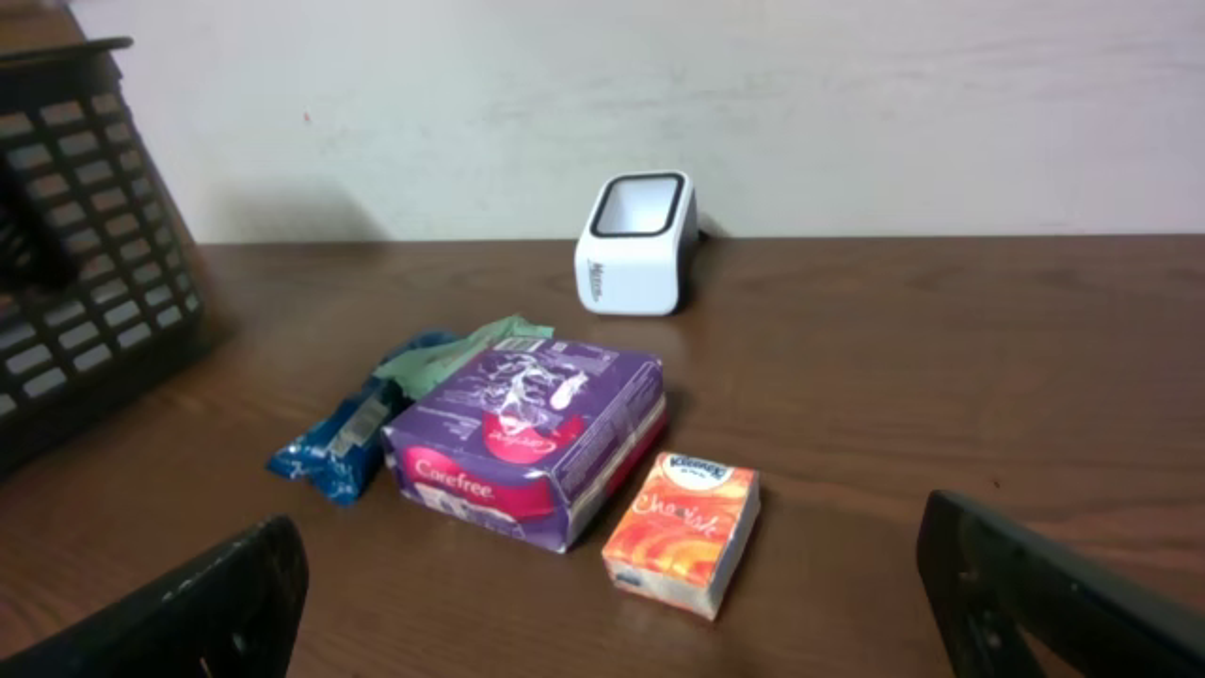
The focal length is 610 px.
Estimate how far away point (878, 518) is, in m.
0.297
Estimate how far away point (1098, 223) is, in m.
0.494
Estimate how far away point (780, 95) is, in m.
0.537
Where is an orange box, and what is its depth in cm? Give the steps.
Position in the image: (674, 545)
Edges: (654, 597), (707, 462)
Span in the image = sqrt((707 - 654)^2 + (597 - 462)^2) = 145 px
Actual span ≈ 6.9 cm
Distance from the camera = focal length * actual span / span in the image = 610 * 6.9 / 145 = 29.0 cm
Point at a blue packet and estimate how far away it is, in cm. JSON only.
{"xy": [332, 454], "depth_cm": 36.7}
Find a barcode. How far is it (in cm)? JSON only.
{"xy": [524, 345], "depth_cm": 38.7}
